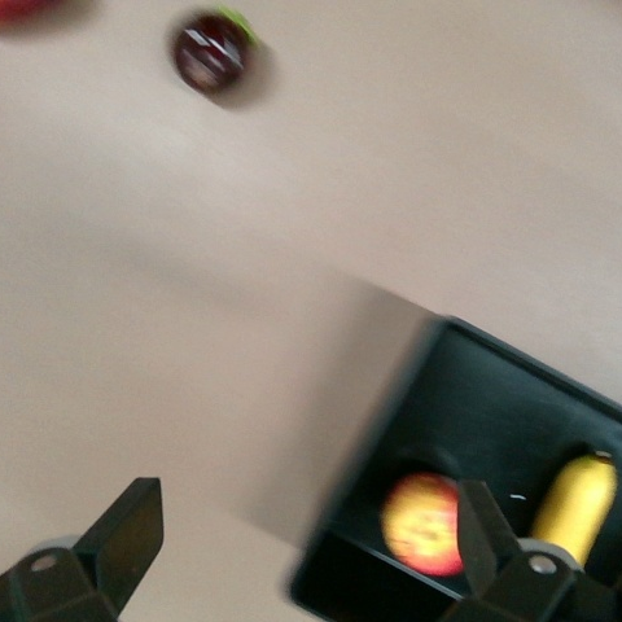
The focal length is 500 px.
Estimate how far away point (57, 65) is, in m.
0.428
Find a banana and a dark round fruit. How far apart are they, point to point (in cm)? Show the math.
Banana: pixel (577, 502), depth ≈ 40.1 cm
Dark round fruit: pixel (211, 48), depth ≈ 37.2 cm
Gap across the image ≈ 45.1 cm
Depth gap = 40.1 - 37.2 = 2.9 cm
Total distance = √(gap across the image² + depth gap²) = √(45.1² + 2.9²) = 45.2 cm
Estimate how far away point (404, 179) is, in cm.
41.8
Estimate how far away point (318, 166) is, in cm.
42.2
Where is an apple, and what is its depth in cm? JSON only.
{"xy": [419, 517], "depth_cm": 38.6}
